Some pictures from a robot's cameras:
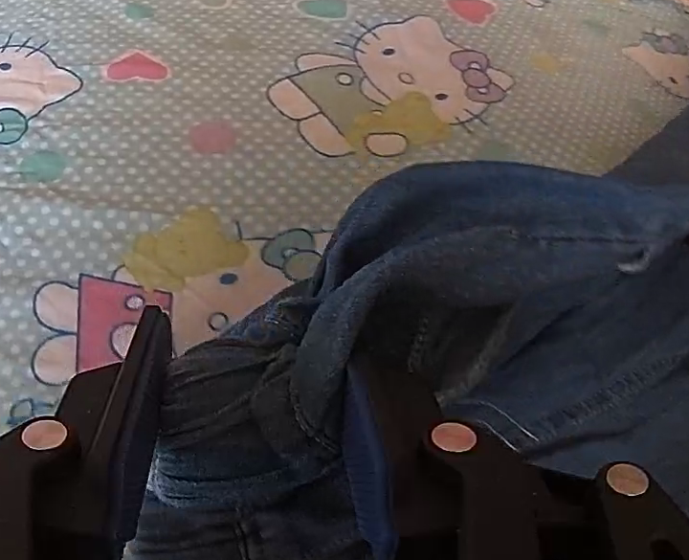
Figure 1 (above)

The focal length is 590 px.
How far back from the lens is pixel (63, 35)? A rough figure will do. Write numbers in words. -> Two hundred sixty-nine millimetres.
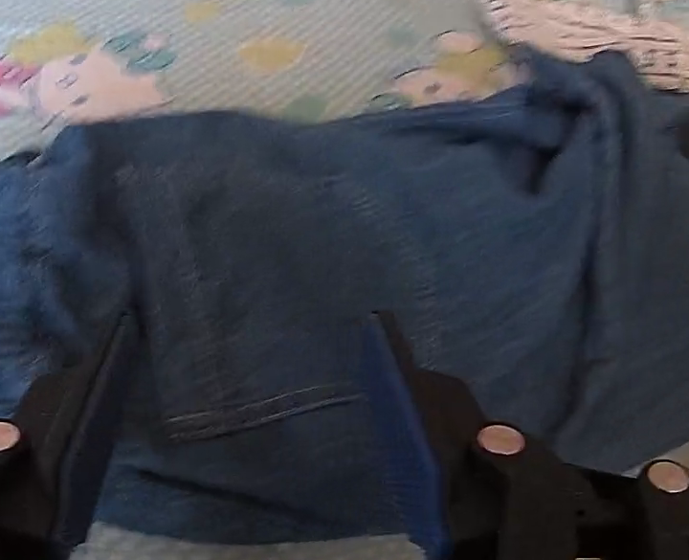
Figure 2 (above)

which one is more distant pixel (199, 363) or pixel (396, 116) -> Pixel (396, 116).
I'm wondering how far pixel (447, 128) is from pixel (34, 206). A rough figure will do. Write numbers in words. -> One hundred eighty-eight millimetres.
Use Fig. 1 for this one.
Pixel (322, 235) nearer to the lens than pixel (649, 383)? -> Nope.
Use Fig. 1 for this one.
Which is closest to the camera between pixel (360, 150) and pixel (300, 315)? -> Pixel (300, 315).
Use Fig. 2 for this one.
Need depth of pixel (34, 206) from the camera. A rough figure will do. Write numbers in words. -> One hundred sixty-six millimetres.
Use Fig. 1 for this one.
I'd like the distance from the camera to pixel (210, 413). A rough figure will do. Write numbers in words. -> One hundred nineteen millimetres.
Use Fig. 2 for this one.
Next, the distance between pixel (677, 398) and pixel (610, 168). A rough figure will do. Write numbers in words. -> One hundred fifteen millimetres.
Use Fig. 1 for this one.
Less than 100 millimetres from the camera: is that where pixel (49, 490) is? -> Yep.
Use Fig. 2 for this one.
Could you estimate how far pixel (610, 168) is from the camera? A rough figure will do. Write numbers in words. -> Two hundred sixty-one millimetres.
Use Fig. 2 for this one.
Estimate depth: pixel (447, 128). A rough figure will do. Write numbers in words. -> Two hundred seventy-two millimetres.
